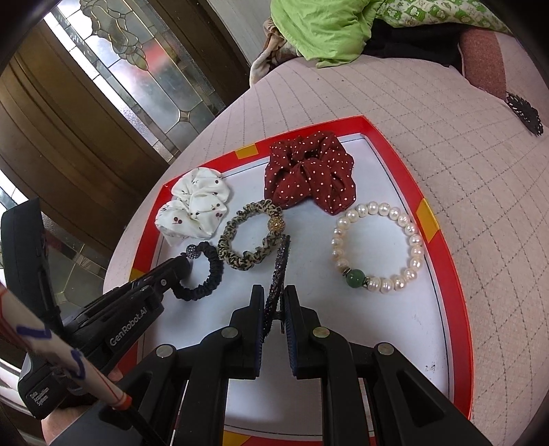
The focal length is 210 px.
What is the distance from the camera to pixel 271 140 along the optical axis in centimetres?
21.1

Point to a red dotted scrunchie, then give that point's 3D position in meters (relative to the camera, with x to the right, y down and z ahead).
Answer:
[308,174], at (0.028, -0.047, 0.152)

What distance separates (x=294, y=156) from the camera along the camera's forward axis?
0.558 ft

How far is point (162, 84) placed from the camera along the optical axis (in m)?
0.549

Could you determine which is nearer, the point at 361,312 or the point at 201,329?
the point at 361,312

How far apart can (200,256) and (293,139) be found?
14.4 centimetres

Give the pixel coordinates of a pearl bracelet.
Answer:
(377, 246)

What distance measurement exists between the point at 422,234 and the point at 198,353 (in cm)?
14.6

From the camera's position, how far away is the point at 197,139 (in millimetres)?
402

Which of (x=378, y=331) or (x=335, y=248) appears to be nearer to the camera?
(x=378, y=331)

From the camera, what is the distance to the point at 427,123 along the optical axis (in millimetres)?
176

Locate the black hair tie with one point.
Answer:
(205, 274)

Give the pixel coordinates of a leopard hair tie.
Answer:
(250, 236)

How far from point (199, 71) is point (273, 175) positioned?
0.814m

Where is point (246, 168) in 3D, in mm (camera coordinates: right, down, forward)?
(-28, -78, 233)

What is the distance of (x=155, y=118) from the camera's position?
59.1 cm

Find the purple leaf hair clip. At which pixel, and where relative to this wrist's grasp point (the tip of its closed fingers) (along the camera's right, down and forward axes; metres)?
(279, 267), offset (0.004, -0.019, -0.012)

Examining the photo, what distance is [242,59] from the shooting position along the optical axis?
2.304ft

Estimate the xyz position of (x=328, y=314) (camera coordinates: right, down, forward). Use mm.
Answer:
(36, 49, 124)

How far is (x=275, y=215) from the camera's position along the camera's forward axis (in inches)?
6.63

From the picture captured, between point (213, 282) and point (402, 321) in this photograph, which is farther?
point (213, 282)

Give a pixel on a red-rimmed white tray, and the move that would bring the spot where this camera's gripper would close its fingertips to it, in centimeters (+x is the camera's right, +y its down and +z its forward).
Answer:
(428, 222), offset (9.8, -4.6, -2.3)

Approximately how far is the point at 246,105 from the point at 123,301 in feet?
1.409
